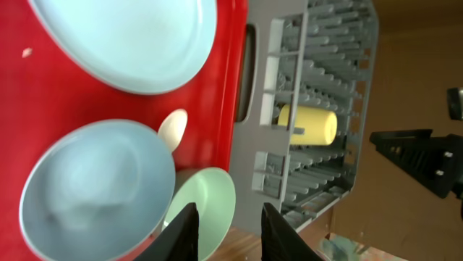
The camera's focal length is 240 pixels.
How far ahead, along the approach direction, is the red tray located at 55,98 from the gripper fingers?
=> about 0.111 m
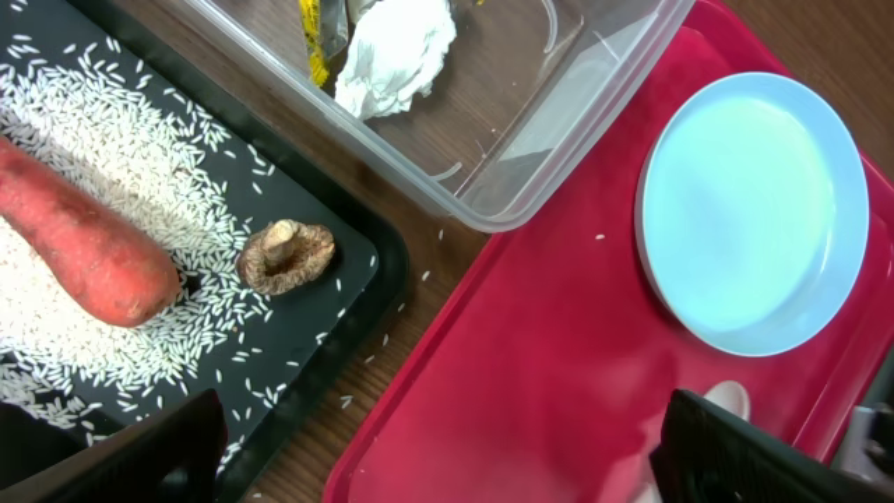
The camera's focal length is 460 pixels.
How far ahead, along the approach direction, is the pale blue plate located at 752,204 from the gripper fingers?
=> about 0.227 m
